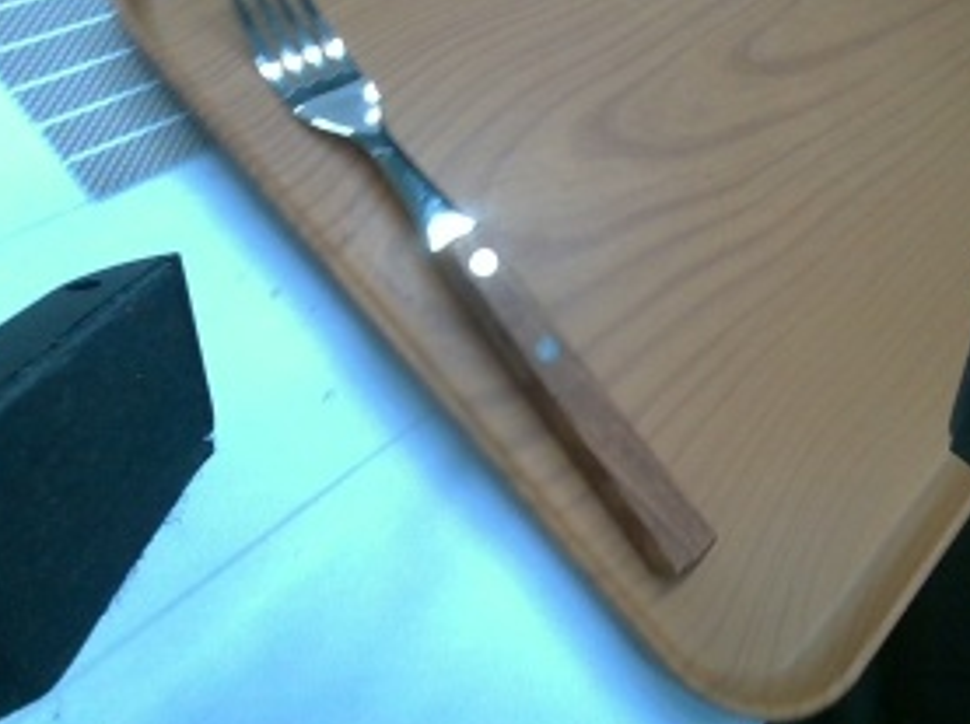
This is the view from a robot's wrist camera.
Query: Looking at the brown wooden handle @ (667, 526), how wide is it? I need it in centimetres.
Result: roughly 1.7 centimeters
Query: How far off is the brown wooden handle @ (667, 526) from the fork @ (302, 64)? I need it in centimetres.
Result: roughly 15.9 centimeters
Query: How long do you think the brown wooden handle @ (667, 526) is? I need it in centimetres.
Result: roughly 10.1 centimeters
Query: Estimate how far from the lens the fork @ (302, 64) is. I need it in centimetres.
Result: roughly 21.1 centimeters
